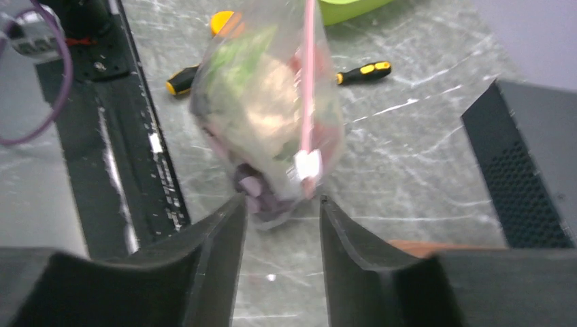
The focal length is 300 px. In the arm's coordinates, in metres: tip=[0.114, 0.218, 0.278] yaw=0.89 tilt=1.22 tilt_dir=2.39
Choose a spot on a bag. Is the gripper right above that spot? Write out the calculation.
Bag: at (265, 108)
Spot straight below the gripper: (254, 243)
Gap right in the image ≈ -0.006 m (measured in the arm's xy plane; from this camera angle, the point appears right of the landing spot)
Gap up in the image ≈ 0.087 m
Image right, in the arm's axes = (cos(yaw), sin(yaw)) = (cos(0.89), sin(0.89)) = (0.629, 0.777)
Image up, in the arm's axes = (-sin(yaw), cos(yaw)) = (-0.777, 0.629)
Move = gap right × image right + gap up × image up = -0.006 × (0.629, 0.777) + 0.087 × (-0.777, 0.629) = (-0.071, 0.050) m
Goal = tip + move = (0.114, 0.218) + (-0.071, 0.050) = (0.043, 0.268) m
Length of the move = √((-0.071)² + 0.050²) = 0.087 m
Lined up (within 0.02 m)? 0.087 ≥ 0.02, so no
